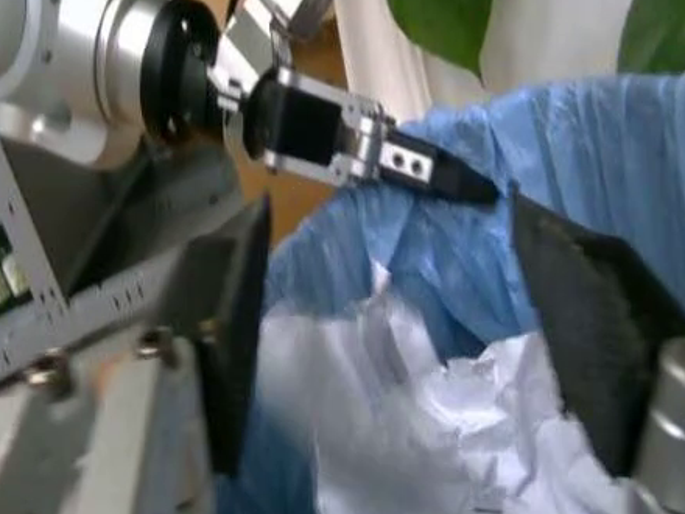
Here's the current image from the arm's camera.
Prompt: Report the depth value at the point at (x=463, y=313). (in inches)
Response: 11.1 in.

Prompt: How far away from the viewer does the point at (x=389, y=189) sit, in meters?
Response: 0.280 m.

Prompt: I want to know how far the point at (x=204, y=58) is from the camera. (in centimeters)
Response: 28.9 cm.

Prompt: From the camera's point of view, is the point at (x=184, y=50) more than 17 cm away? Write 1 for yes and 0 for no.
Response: 1

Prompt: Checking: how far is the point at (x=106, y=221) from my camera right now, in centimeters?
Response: 141.3 cm.

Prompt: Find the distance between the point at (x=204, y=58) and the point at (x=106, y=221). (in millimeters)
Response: 1268 mm.

